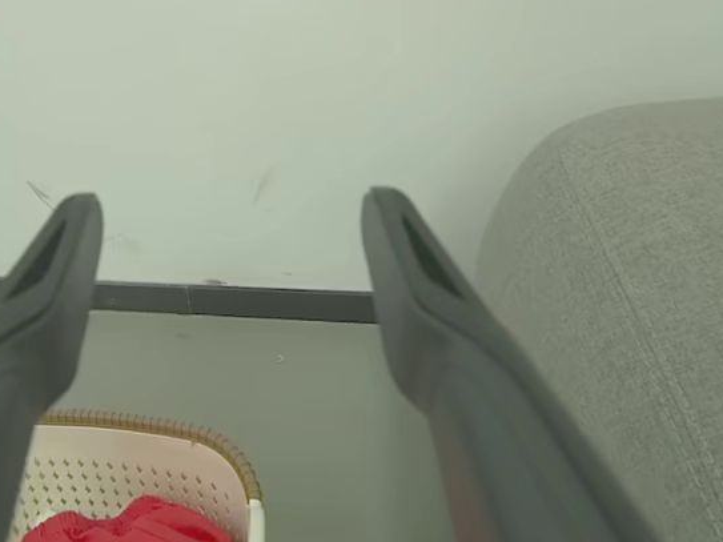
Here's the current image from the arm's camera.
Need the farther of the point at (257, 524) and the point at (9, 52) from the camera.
the point at (9, 52)
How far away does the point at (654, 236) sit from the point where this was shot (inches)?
about 14.7 inches
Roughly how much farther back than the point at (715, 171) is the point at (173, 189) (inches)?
about 11.1 inches
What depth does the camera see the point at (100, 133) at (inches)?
about 25.0 inches
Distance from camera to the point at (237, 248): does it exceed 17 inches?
yes
